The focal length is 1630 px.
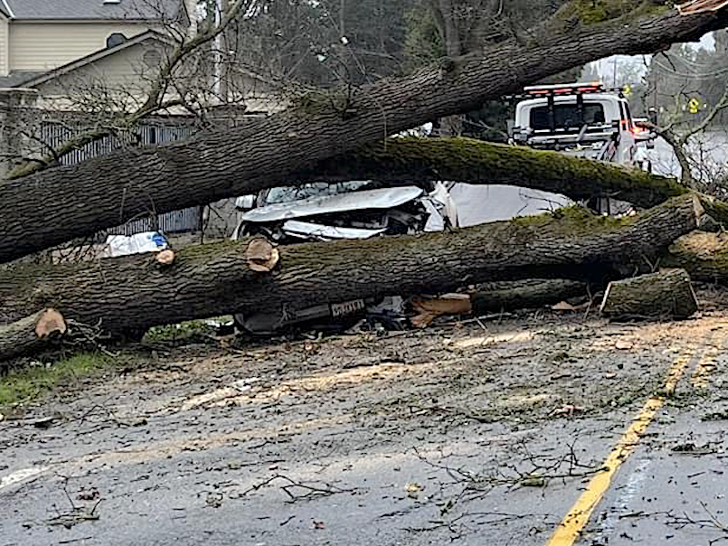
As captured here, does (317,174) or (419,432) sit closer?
(419,432)

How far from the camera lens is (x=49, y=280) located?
43.2 feet

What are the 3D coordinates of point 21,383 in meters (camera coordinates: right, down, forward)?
(-2.32, 0.75, 11.95)

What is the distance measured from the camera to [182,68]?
25.9 meters

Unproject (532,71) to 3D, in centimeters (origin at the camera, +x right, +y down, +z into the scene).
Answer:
(139, -168, 1356)

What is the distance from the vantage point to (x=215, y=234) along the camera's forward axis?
22971 millimetres

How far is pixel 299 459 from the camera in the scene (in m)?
8.37

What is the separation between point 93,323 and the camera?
42.8ft

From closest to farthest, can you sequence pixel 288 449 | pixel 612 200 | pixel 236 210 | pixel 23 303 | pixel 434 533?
pixel 434 533
pixel 288 449
pixel 23 303
pixel 612 200
pixel 236 210

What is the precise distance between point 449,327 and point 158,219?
29.0 feet

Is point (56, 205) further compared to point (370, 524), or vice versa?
point (56, 205)

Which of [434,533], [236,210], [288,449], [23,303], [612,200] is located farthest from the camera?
[236,210]

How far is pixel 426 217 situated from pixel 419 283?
3909 millimetres

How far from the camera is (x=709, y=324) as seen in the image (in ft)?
43.8

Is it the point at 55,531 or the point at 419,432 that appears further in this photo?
the point at 419,432

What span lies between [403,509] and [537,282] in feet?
26.1

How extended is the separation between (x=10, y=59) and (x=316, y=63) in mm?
12518

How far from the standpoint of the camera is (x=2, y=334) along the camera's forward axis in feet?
40.6

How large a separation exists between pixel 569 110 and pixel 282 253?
1154cm

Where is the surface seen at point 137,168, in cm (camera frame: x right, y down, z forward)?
(-174, -83, 1331)

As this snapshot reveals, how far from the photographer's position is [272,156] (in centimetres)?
1338

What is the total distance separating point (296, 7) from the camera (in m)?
38.5

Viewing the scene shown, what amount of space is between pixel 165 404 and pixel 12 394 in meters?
1.23
